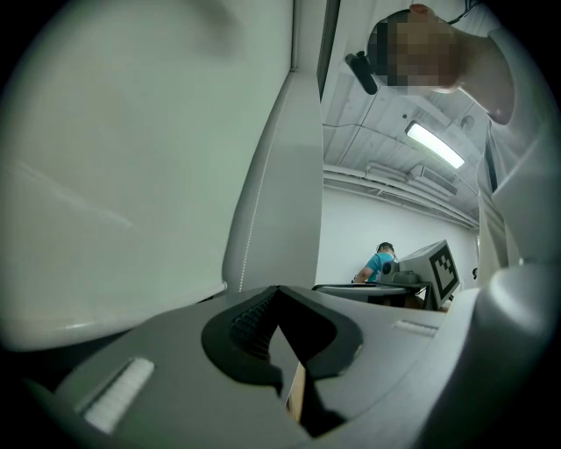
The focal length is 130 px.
1. How far from the camera would you say the point at (364, 255) is? Report lengths in feet. Digits only.
6.2
2. How far back from the lens is the point at (265, 254)? Report lengths in feet. Digits only.
1.0
3. From where this photo was taken, how far away is the point at (351, 146)? Report lengths in feet. Digits only.
5.5
4. Camera-to-point at (365, 142) range? Report lengths in feet. Digits only.
5.0
5. Quick check: how far is the point at (365, 142) from the point at (364, 255)? Report lengths in feet. Digits only.
5.7
6. What is the depth value of the point at (374, 176)? Report lengths in feet. Digits only.
5.6
7. What distance separates the point at (326, 116) from the camera? Report lengths in feet. Digits only.
3.9
8. How distant is the point at (361, 130) from the point at (326, 116)? Report lengths in feet. Digits only.
2.0
